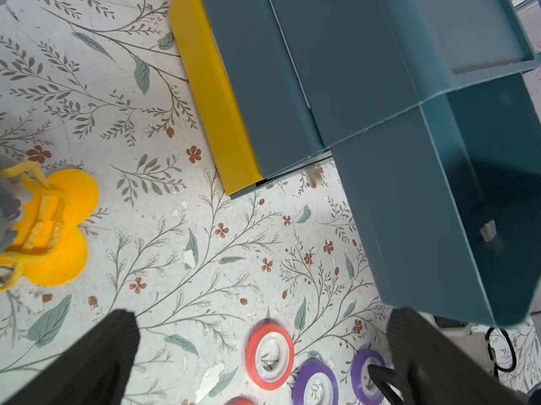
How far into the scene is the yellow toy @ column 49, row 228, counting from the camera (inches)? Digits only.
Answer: 8.1
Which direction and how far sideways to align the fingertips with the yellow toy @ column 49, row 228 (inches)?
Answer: left 6.4
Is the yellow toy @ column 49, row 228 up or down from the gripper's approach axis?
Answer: down
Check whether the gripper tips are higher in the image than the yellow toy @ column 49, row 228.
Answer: no
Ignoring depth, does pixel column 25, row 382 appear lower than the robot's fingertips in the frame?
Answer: yes
